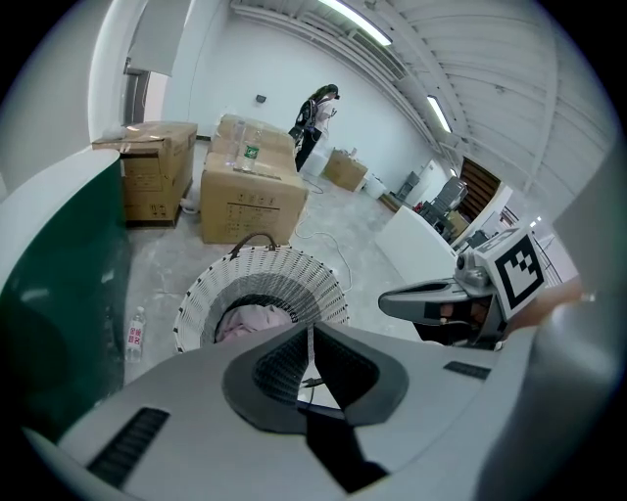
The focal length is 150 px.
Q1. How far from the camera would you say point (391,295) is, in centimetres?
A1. around 16.7 centimetres

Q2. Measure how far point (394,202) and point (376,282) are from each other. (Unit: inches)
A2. around 136.0 inches

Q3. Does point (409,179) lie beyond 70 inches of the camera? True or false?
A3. true

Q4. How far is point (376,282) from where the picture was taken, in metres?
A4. around 1.240 metres

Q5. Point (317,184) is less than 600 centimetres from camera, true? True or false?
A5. true

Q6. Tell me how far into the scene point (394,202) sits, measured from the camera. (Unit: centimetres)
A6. around 372.3 centimetres

